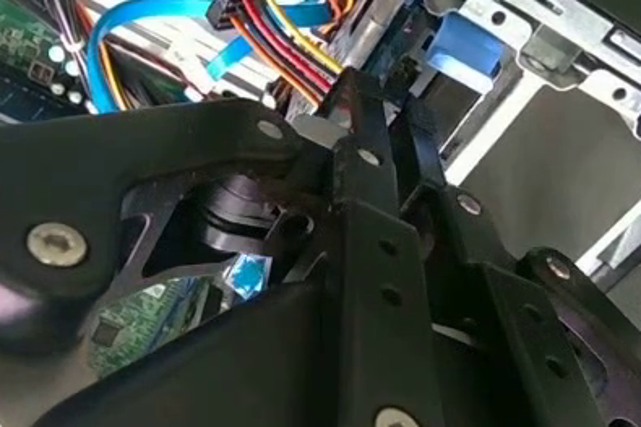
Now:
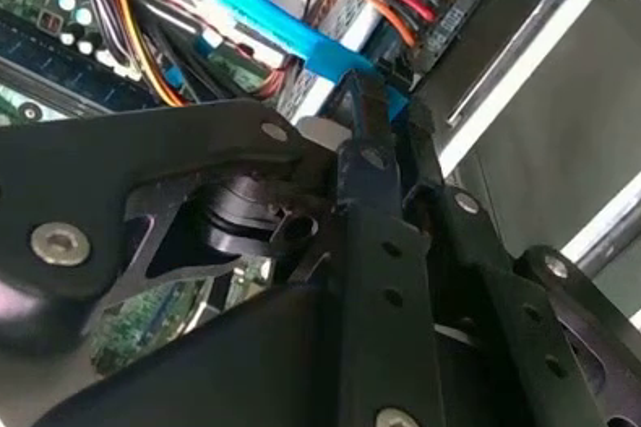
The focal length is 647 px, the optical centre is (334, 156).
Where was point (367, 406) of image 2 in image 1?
on the gripper
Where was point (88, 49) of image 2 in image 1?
[78, 98]
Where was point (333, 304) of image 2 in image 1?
on the gripper
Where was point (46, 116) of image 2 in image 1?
hidden
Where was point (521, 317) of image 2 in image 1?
on the gripper
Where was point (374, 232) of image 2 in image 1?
on the gripper
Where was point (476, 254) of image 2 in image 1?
on the gripper
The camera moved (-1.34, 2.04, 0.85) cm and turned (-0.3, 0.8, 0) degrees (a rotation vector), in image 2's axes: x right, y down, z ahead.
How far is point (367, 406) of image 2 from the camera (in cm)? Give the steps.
Match in image 1: it moves with the camera, so can't triangulate
Estimated depth ≈ 6.4 cm
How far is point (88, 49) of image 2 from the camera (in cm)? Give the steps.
Match in image 1: (78, 98)
Lens distortion: small
With the camera's turn undone = (78, 98) rotated by (0.3, -0.8, 0) degrees = (67, 94)
Disparity in y = 94 − 49 = 45 px
Pixels from centre = 94 − 156 = -62 px
Depth = (focal length × move down − pixels from centre × move ahead) ÷ disparity = (647 × 2.04 − (-62) × 0.85) ÷ 45 = (1319.88 − (-52.7)) ÷ 45 = 1372.58 ÷ 45 = 30.5 cm
